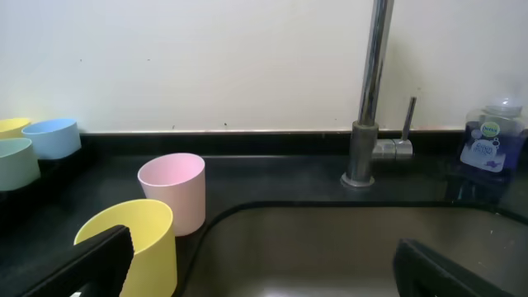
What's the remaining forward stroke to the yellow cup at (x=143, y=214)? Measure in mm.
129 mm

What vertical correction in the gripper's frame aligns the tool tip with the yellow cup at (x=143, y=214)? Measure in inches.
Down: 4.0 in

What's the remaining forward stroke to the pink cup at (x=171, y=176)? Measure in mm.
211 mm

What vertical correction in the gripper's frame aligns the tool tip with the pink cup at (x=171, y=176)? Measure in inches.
Down: 4.4 in

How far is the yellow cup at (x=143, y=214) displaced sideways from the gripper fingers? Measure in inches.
Left: 4.7 in

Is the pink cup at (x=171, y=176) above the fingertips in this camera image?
Yes

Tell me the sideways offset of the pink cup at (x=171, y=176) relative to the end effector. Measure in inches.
Left: 4.7 in

